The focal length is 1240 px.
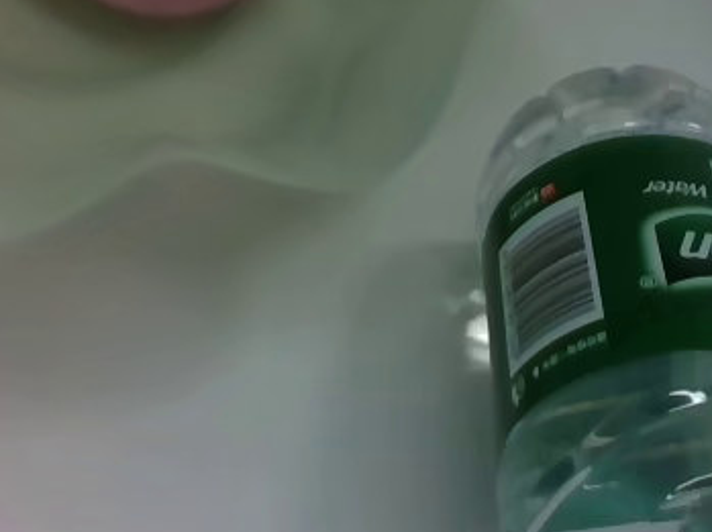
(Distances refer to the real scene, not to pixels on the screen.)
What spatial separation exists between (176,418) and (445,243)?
7.3cm

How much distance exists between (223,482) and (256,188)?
69 millimetres

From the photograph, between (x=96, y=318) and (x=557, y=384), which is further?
(x=96, y=318)

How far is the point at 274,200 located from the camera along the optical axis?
0.928 ft

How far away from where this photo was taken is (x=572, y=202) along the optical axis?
0.656 ft

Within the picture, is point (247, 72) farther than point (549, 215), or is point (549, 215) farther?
point (247, 72)

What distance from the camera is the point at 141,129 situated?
285 millimetres

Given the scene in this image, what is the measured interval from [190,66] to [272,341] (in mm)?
71

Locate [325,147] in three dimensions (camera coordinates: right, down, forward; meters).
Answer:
(-0.006, -0.025, 0.266)

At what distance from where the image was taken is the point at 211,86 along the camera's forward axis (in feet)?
0.957

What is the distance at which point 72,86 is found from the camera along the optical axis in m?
0.287

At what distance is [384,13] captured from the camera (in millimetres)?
290

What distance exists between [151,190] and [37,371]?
0.048 m

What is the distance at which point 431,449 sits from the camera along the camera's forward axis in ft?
0.858

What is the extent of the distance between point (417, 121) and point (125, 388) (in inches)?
3.21

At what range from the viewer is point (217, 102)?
0.290 m

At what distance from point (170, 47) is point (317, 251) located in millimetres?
61

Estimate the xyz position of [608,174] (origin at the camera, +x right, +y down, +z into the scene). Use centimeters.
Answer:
(4.1, -1.5, 19.9)

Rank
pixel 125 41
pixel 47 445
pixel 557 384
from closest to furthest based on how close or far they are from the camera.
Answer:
pixel 557 384 < pixel 47 445 < pixel 125 41

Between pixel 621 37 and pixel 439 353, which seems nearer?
pixel 439 353

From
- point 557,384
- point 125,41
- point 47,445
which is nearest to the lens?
point 557,384

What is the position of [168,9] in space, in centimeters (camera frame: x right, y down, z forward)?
(-4.1, -5.7, 28.0)

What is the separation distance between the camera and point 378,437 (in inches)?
10.28
